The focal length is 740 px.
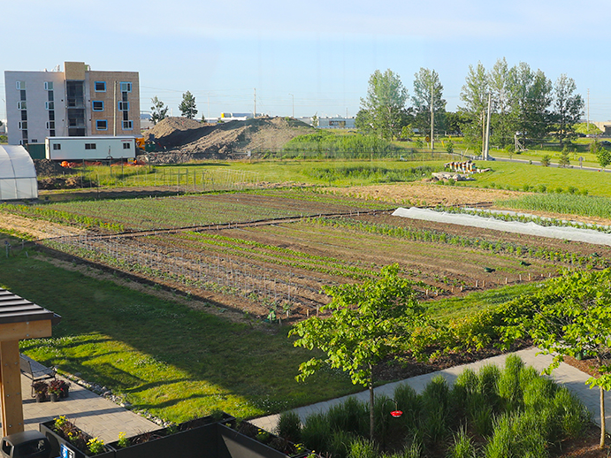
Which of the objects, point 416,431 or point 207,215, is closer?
point 416,431

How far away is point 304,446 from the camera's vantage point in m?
11.1

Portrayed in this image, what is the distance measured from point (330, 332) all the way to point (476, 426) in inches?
121

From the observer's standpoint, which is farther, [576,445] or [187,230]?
[187,230]

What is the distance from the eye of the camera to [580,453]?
442 inches

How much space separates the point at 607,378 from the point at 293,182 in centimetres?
5291

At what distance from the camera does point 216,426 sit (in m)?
11.4

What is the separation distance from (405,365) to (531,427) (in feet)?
14.2

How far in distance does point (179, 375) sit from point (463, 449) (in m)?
6.86

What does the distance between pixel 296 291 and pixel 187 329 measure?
181 inches

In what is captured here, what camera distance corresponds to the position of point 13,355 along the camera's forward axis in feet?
37.8

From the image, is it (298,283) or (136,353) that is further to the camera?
(298,283)

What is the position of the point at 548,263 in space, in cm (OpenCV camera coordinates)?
(889, 128, 2633)

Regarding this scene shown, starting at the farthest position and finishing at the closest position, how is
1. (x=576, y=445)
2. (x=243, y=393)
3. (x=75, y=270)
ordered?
(x=75, y=270), (x=243, y=393), (x=576, y=445)

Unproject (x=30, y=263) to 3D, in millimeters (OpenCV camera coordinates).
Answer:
(-9965, 1244, 27903)

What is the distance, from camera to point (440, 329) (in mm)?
16018

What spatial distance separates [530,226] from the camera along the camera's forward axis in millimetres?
33171

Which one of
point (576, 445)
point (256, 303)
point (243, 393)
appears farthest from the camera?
point (256, 303)

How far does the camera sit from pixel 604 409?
12.2 metres

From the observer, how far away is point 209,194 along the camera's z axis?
173ft

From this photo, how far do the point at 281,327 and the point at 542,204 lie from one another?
2653cm

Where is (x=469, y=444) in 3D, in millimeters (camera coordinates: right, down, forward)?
(2477, 3248, 10934)

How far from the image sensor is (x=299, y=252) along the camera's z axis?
29.2 meters
